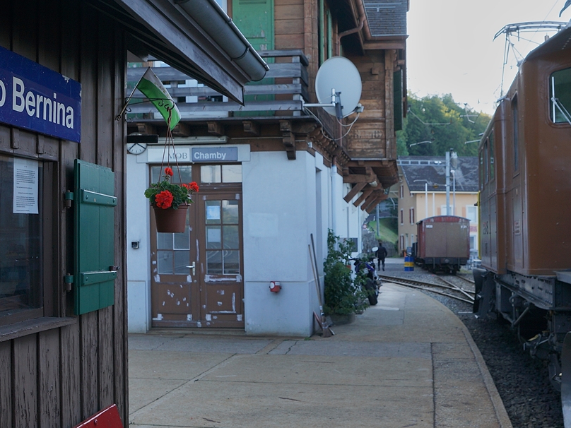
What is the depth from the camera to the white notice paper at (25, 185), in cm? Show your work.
Edge pixels: (25, 159), (25, 213)
Physical size across the line of sight ≈ 26.3 cm
Size in the image = 213 − 159 = 54 px
Focal length ≈ 690 px
Distance = focal length × physical size / size in the image = 690 × 26.3 / 54 = 336.1 cm
